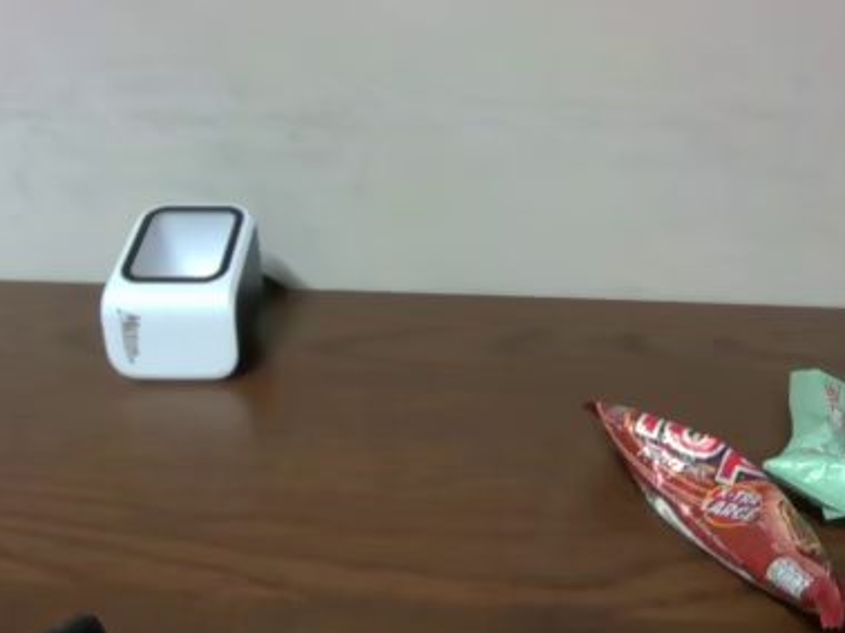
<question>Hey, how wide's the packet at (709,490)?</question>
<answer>4.6 cm</answer>
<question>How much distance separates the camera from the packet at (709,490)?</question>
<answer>35.1 cm</answer>
